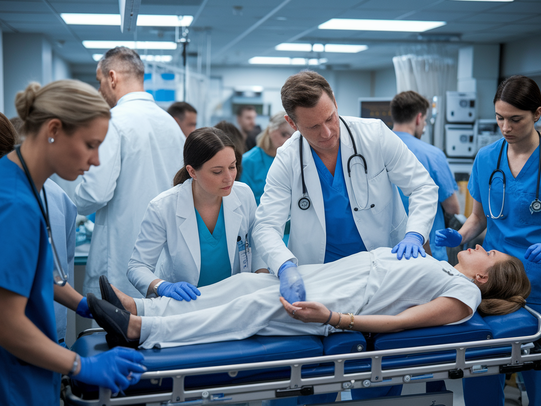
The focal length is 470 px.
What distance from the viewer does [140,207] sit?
7.30 ft

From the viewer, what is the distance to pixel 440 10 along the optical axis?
4.63 meters

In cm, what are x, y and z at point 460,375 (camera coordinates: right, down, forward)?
(59, 53, 148)

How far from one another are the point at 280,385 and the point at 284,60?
26.8ft

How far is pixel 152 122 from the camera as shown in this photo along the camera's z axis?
2.30 metres

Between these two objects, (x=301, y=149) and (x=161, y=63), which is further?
(x=161, y=63)

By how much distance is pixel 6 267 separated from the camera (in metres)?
0.92

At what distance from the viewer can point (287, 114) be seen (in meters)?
1.82

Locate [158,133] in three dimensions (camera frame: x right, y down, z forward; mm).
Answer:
(-554, -344, 2309)

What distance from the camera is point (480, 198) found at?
2196 mm

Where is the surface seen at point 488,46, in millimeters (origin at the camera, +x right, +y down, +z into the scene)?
(2901, -2085, 6395)

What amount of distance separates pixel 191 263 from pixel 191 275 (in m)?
0.05

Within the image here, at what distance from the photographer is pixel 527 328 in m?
1.64

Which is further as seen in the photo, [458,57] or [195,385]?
[458,57]

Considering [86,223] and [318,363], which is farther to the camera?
[86,223]

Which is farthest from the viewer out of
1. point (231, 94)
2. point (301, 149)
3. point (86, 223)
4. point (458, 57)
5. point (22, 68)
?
point (231, 94)

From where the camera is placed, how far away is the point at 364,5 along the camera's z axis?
4.43 m

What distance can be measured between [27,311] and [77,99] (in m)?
0.49

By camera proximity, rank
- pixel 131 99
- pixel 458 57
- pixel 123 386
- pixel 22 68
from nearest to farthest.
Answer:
pixel 123 386 < pixel 131 99 < pixel 22 68 < pixel 458 57

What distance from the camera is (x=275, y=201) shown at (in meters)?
1.84

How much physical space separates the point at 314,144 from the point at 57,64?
22.9 ft

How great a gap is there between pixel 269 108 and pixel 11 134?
8689mm

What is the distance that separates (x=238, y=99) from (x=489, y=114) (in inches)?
197
